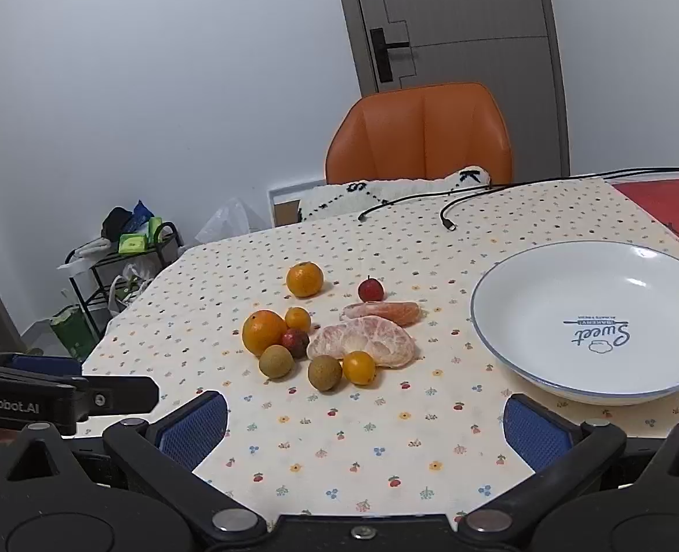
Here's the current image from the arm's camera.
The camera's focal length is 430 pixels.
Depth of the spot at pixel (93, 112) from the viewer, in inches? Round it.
71
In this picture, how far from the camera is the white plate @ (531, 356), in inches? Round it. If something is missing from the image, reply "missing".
12
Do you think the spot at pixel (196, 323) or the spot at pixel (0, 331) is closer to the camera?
spot at pixel (196, 323)
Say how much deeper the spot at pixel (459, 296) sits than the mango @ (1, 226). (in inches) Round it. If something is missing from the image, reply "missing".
missing
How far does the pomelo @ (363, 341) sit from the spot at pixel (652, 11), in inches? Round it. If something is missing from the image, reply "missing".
50
